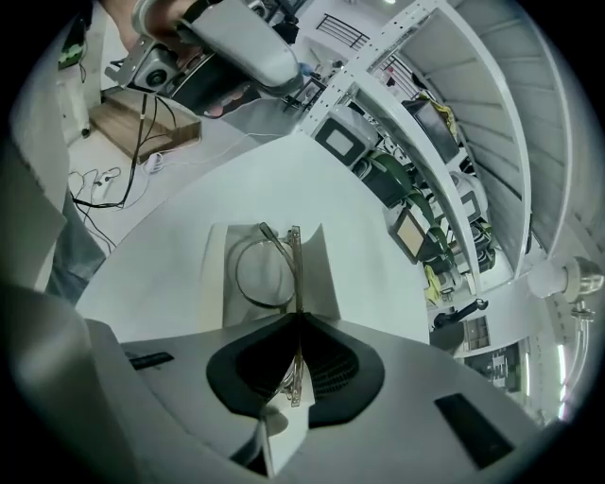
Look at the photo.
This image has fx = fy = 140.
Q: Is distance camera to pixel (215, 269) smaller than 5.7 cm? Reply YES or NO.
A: NO
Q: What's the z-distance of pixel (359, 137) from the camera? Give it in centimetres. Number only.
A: 55
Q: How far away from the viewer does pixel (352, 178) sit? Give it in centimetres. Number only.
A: 41
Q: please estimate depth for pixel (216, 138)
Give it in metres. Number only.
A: 1.02
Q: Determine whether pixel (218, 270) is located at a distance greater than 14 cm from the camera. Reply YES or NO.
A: NO
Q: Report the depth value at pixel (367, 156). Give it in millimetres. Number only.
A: 615
